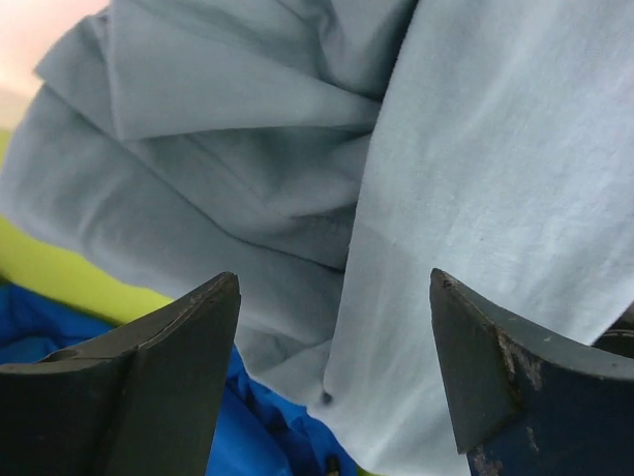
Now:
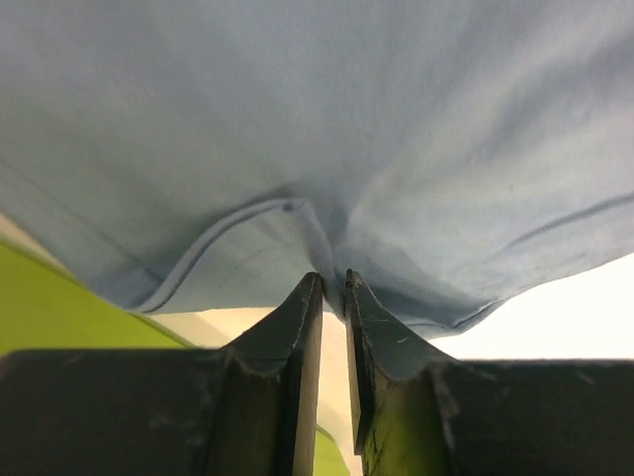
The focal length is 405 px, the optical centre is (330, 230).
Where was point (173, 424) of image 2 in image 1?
on the gripper
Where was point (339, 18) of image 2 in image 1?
out of view
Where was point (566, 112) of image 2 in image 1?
out of view
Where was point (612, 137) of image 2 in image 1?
out of view
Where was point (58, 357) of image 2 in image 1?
on the gripper
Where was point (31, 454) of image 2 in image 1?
on the gripper
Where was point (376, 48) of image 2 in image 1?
out of view
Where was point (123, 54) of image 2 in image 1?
out of view
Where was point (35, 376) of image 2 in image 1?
on the gripper
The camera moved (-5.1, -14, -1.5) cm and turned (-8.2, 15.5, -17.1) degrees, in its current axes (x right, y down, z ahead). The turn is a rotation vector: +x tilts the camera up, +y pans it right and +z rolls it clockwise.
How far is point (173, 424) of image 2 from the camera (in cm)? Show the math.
Same point in image 1: it moves with the camera, so can't triangulate
Depth ≈ 3.1 cm
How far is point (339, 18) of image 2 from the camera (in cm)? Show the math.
Same point in image 1: out of view, so can't triangulate
Depth ≈ 11.8 cm
